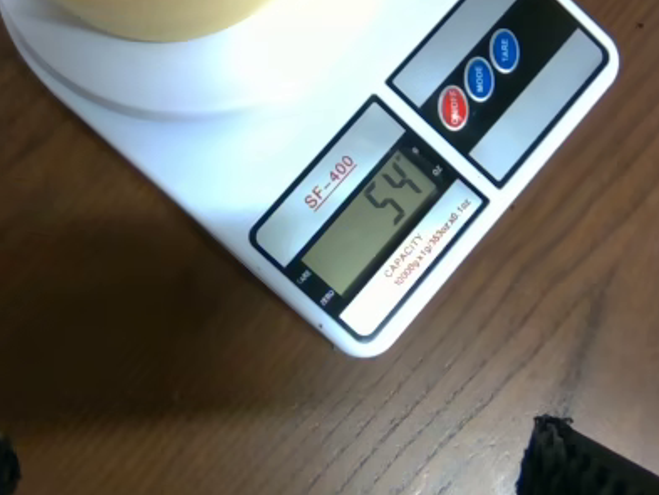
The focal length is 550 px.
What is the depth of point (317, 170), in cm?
18.6
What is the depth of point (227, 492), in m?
0.19
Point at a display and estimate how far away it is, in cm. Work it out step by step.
Position in the image: (396, 193)
Opposite edges: (320, 276), (418, 170)
Span in pixels = sqrt((418 - 320)^2 + (276 - 170)^2) = 144 px
Physical span: about 5.0 cm
Depth = focal length * physical span / span in pixels = 550 * 5.0 / 144 = 19.1 cm
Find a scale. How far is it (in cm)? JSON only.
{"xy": [344, 128], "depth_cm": 18.7}
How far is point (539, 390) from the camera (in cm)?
19.4
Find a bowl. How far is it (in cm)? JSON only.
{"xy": [180, 12], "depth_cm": 14.8}
